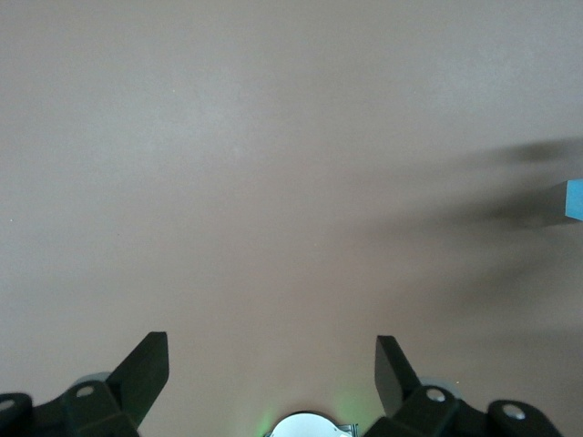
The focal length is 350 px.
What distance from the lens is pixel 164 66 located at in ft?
1.84

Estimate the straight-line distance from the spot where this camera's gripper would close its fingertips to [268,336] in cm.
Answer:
52.5

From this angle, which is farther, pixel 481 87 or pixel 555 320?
pixel 555 320

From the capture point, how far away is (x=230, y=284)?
64.4cm

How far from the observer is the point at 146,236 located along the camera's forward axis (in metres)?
0.63

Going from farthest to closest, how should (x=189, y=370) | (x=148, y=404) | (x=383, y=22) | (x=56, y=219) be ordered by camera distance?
(x=189, y=370) → (x=56, y=219) → (x=383, y=22) → (x=148, y=404)

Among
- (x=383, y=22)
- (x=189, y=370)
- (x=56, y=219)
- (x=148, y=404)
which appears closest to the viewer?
(x=148, y=404)

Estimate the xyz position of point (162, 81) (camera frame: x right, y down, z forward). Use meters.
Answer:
(-0.213, -0.228, 0.567)

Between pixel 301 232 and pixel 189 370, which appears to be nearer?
pixel 301 232

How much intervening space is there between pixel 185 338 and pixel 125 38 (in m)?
0.53

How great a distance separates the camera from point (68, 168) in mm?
606

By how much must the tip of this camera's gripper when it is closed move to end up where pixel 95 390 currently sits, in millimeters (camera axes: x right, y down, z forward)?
(-49, -12, -60)

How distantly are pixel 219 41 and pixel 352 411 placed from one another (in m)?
0.72

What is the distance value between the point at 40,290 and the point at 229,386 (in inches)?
15.88

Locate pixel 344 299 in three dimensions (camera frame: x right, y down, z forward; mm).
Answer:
(92, 139, 642)

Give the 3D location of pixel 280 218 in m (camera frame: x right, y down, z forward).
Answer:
(-0.025, -0.008, 0.612)

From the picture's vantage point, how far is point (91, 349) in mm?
687

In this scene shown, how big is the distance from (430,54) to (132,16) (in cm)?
46.7

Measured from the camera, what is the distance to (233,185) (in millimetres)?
602

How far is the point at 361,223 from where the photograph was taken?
0.61 meters

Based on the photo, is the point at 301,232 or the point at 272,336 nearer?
the point at 301,232

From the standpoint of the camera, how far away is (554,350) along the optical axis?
2.126 ft

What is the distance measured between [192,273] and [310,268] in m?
0.21

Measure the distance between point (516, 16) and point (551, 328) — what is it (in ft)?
1.75

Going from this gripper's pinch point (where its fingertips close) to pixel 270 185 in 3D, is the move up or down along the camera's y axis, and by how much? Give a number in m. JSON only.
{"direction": "up", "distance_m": 0.125}

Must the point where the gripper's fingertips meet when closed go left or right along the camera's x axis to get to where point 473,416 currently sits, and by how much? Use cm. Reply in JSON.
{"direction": "right", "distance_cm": 6.3}

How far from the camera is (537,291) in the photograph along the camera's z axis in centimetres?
62.4
